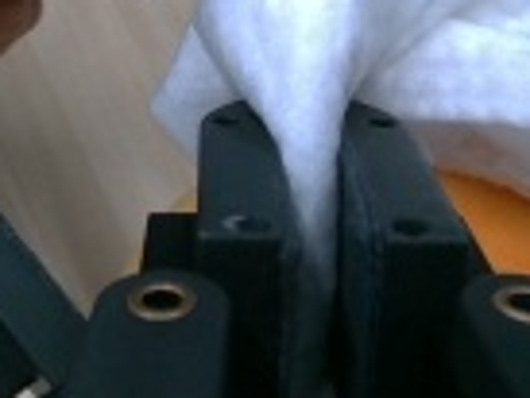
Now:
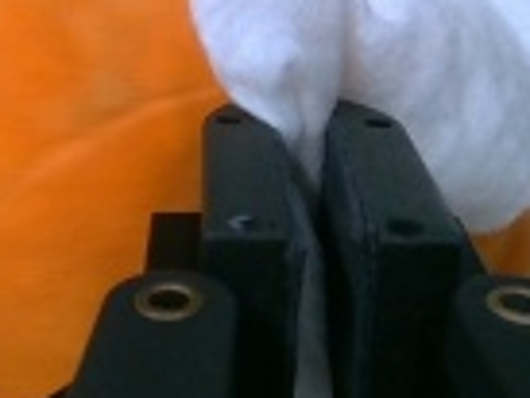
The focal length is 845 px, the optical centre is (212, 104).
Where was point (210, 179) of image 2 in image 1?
on the gripper
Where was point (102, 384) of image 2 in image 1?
on the gripper
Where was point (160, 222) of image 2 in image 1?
on the gripper
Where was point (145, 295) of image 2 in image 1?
on the gripper
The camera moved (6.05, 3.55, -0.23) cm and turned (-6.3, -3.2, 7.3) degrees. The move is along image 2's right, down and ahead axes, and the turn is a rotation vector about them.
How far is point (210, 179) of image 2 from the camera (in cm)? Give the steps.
Same point in image 1: it moves with the camera, so can't triangulate
Depth ~ 8.2 cm
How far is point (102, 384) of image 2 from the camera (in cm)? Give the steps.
Same point in image 1: it moves with the camera, so can't triangulate
Depth ~ 5.8 cm
